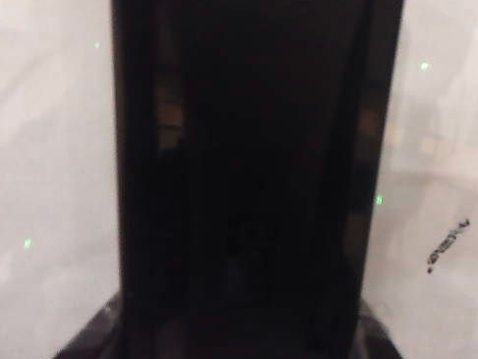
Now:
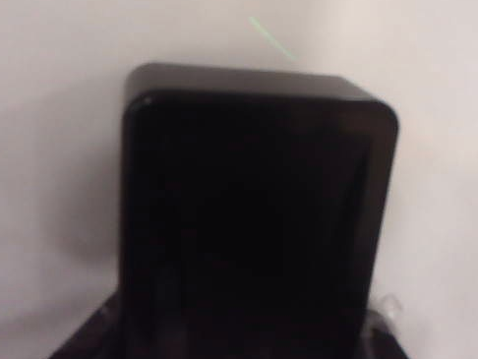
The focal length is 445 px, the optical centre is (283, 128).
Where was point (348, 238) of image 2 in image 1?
moved
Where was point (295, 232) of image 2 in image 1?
moved
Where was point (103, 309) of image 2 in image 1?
on the gripper
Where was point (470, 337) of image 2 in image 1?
out of view
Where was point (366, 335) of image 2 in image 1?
on the gripper
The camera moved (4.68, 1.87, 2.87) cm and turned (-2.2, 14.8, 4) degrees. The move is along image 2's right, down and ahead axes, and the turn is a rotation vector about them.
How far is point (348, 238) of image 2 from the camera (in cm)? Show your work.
Match in image 1: it moved, so can't triangulate
Depth ≈ 8.9 cm
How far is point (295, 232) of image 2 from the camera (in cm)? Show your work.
Match in image 1: it moved, so can't triangulate
Depth ≈ 8.7 cm
